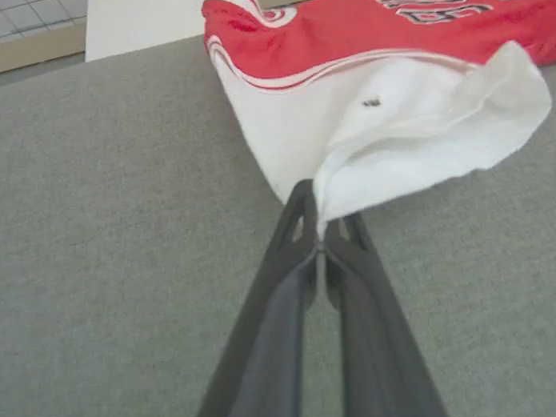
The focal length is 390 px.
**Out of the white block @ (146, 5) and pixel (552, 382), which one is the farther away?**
That would be the white block @ (146, 5).

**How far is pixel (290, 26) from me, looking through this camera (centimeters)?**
25.4 cm from the camera.

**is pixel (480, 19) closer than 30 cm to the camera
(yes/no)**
Yes

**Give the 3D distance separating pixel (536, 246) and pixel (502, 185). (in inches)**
Roughly 1.3 in.

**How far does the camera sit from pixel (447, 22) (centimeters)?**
Its depth is about 23.4 cm.

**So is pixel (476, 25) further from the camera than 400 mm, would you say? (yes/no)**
No

